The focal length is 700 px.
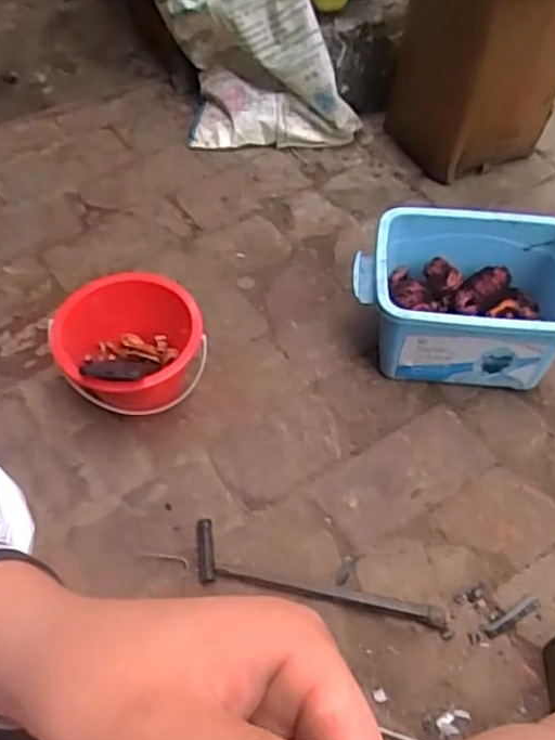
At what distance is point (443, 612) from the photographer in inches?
30.50

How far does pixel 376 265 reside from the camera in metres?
0.886

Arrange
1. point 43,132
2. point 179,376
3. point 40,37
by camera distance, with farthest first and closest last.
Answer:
point 40,37, point 43,132, point 179,376

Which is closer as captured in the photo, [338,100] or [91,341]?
[91,341]

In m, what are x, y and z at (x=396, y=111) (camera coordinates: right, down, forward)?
(0.199, -0.432, 1.219)

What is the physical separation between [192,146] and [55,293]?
0.382 m

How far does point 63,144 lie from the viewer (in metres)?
1.295

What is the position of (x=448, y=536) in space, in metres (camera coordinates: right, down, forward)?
(0.207, 0.203, 0.836)

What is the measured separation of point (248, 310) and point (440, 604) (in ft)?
1.645

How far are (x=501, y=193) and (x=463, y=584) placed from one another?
2.215ft

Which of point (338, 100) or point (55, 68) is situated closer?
point (338, 100)

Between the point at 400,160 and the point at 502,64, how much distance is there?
25.0 centimetres

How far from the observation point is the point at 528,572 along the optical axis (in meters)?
0.811

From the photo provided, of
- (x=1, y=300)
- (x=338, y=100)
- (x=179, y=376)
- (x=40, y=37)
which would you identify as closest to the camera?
(x=179, y=376)

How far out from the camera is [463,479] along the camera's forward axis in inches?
34.72

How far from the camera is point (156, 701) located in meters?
0.160

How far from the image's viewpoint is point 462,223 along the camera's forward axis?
0.920 metres

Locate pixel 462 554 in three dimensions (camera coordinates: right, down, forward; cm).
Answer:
(22.1, 22.1, 82.3)

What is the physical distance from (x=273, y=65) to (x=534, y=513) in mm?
805

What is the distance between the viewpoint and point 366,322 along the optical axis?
3.347 ft

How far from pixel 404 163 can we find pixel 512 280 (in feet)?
1.184

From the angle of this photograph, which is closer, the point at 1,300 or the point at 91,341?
the point at 91,341

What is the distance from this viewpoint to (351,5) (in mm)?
1194
